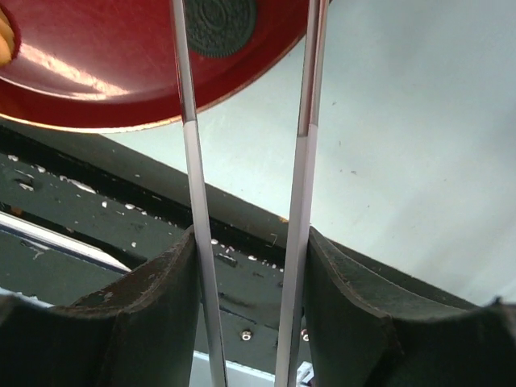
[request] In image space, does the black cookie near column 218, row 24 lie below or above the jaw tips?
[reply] above
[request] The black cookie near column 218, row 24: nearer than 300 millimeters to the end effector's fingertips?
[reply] yes
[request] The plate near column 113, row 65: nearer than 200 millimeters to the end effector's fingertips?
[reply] yes
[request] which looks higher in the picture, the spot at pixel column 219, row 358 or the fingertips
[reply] the fingertips
